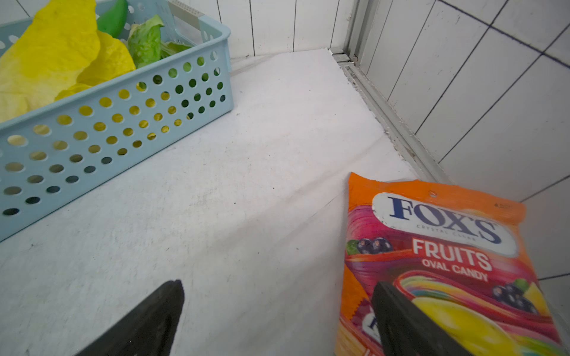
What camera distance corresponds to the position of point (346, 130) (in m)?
0.249

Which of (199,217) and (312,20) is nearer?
(199,217)

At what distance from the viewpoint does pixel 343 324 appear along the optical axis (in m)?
0.127

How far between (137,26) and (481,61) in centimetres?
37.9

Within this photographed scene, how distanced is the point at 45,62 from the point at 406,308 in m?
0.282

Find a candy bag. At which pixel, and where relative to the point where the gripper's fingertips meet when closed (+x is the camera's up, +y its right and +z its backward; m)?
(447, 246), offset (0.006, 0.119, -0.045)

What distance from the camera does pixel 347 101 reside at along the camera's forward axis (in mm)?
284

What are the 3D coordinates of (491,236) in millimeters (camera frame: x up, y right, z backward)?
(-39, 154, -143)

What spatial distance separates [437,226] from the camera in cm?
15.1

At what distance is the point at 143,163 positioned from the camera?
221 millimetres

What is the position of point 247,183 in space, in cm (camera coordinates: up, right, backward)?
(-0.5, -3.0, -20.7)

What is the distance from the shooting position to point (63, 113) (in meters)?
0.150

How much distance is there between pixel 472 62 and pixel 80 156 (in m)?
0.423

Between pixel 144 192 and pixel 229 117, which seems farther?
pixel 229 117

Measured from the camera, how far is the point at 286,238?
17.4 cm

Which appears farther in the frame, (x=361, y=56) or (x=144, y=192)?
(x=361, y=56)

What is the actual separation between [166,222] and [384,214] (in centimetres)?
19.2

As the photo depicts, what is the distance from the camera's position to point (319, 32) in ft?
1.177
